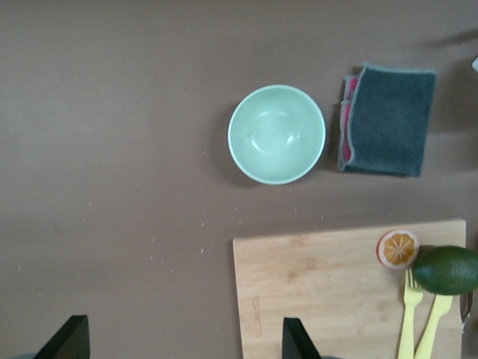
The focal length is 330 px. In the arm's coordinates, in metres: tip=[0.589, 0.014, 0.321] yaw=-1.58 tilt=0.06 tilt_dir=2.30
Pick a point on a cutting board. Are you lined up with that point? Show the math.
Cutting board: pixel (324, 278)
Where the gripper would land: (210, 212)
Error right in the image: about 0.165 m
Error up in the image: about -0.097 m
Image right, in the arm's axes = (cos(yaw), sin(yaw)) = (cos(-1.58), sin(-1.58)) = (-0.009, -1.000)
Image up, in the arm's axes = (-sin(yaw), cos(yaw)) = (1.000, -0.009)
Move = error right * image right + error up * image up = 0.165 * (-0.009, -1.000) + (-0.097) * (1.000, -0.009) = (-0.098, -0.164) m
New position = tip + move = (0.589, 0.014) + (-0.098, -0.164) = (0.491, -0.150) m
Length of the move = sqrt((-0.098)^2 + (-0.164)^2) = 0.191 m
Lined up (within 0.02 m)? 0.191 >= 0.02, so no
